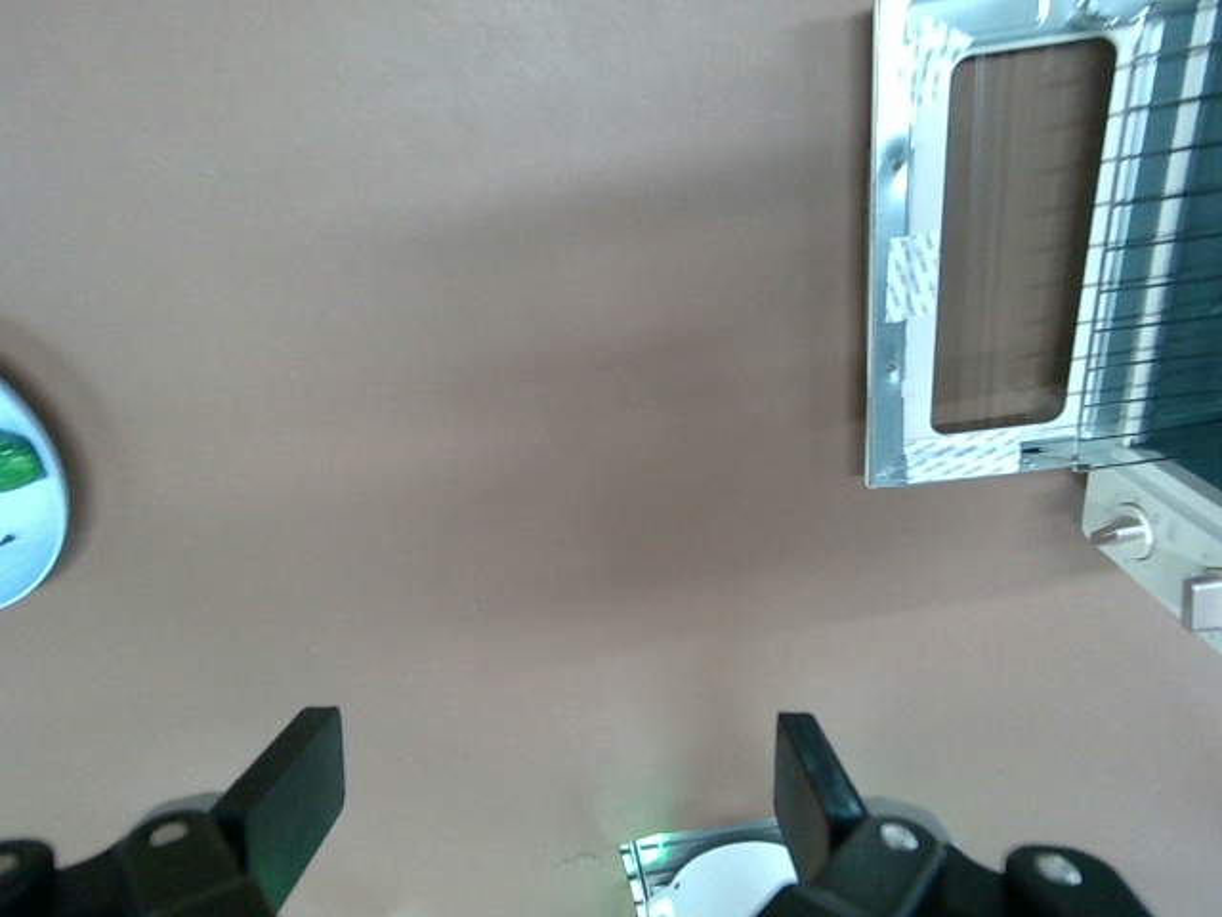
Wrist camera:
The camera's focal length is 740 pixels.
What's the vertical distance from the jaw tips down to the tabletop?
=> about 0.344 metres
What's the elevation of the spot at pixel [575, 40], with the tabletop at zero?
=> about 0.000 metres
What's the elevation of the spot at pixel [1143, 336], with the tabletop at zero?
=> about 0.043 metres
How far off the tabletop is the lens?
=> about 0.462 metres
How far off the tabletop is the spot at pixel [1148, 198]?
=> about 0.041 metres
